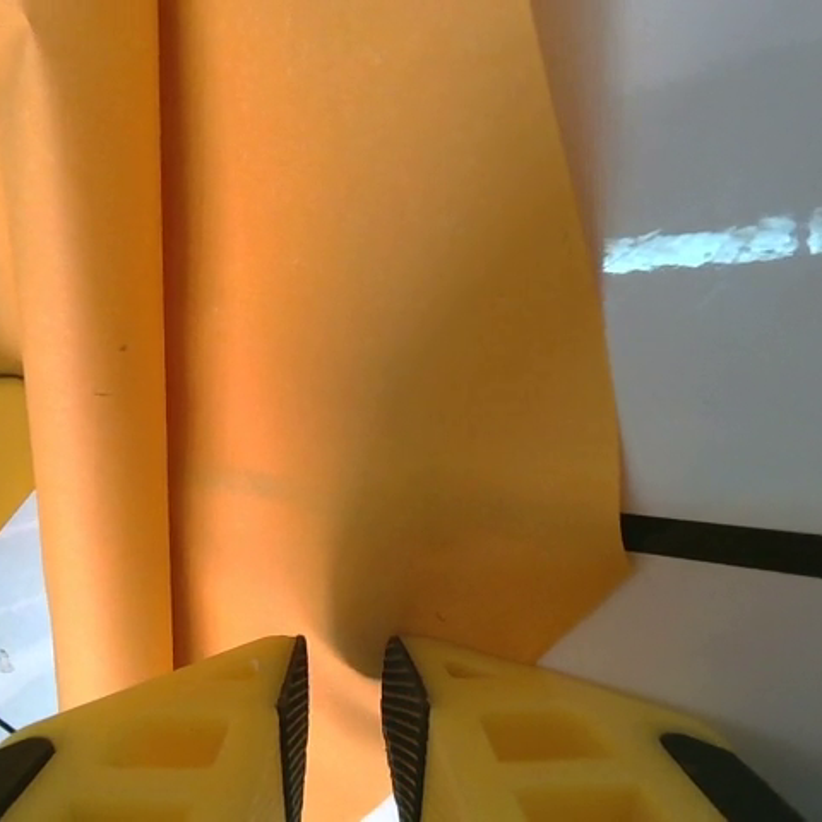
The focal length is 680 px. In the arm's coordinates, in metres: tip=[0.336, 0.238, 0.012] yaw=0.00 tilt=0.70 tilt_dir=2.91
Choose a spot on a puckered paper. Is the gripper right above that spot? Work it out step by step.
Puckered paper: at (341, 343)
Spot straight below the gripper: (361, 662)
Error right in the image ≈ -0.001 m
Error up in the image ≈ 0.045 m
Image right, in the arm's axes = (cos(yaw), sin(yaw)) = (cos(0.00), sin(0.00)) = (1.000, 0.000)
Image up, in the arm's axes = (-sin(yaw), cos(yaw)) = (0.000, 1.000)
Move = error right × image right + error up × image up = -0.001 × (1.000, 0.000) + 0.045 × (0.000, 1.000) = (-0.001, 0.045) m
Target = tip + move = (0.336, 0.238) + (-0.001, 0.045) = (0.335, 0.283) m
Length of the move = √((-0.001)² + 0.045²) = 0.045 m
Lined up (within 0.02 m)? 0.045 ≥ 0.02, so no
